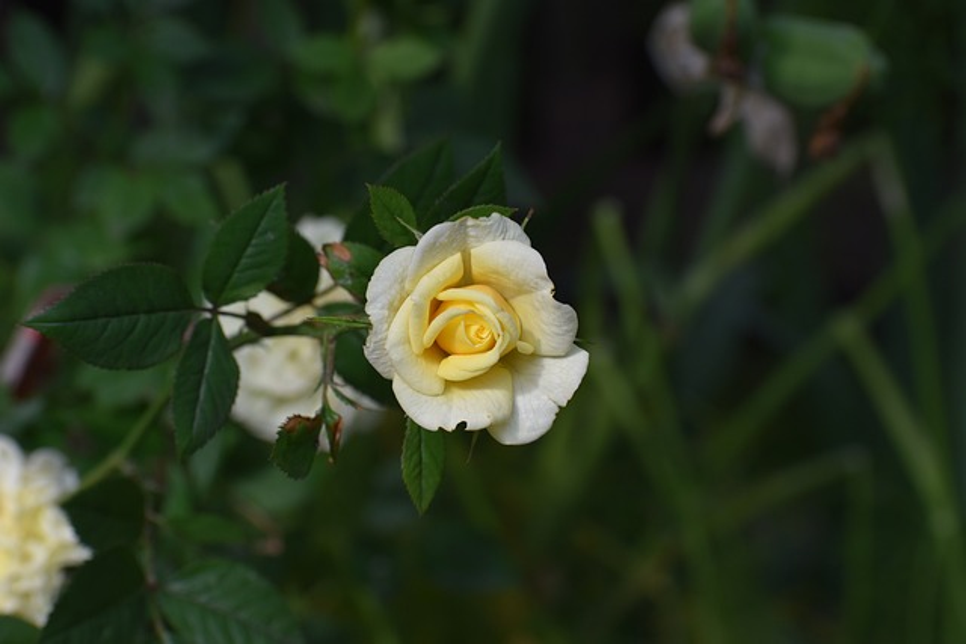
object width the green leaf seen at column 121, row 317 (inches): 0.9
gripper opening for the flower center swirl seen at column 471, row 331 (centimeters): 2.0
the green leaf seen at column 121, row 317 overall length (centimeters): 3.8
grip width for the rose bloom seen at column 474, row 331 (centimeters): 4.6
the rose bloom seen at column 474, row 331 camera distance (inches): 14.8
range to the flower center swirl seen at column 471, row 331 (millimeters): 376
